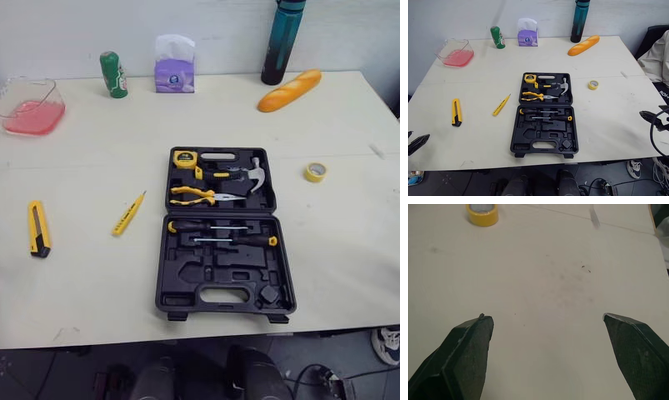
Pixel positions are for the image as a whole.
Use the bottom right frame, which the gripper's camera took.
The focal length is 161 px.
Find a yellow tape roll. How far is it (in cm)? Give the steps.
Location: (482, 213)
Edge pixels: (468, 215), (498, 215)
Apparent size = 498 − 468 = 30 px
True size ≈ 4.3 cm
Distance from the camera = focal length × true size ÷ apparent size = 161 × 4.3 ÷ 30 = 23.1 cm
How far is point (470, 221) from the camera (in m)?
0.247
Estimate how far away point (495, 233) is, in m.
0.241
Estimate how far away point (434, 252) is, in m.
0.211
